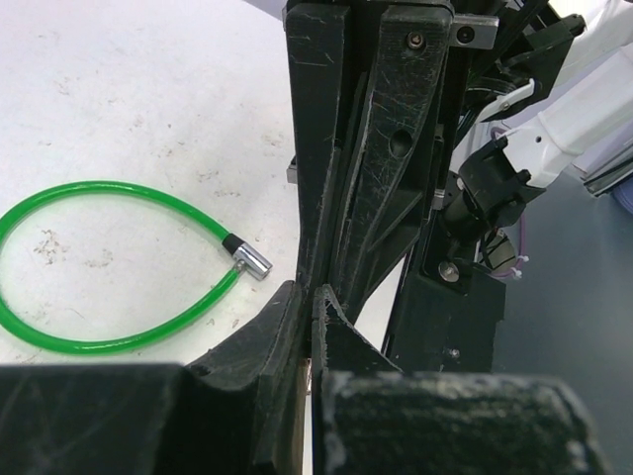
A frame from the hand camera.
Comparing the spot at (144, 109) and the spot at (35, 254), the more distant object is the spot at (144, 109).
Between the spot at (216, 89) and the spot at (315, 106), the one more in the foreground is the spot at (315, 106).
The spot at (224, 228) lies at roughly 0.47 metres from the camera.
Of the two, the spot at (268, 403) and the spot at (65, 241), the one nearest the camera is the spot at (268, 403).
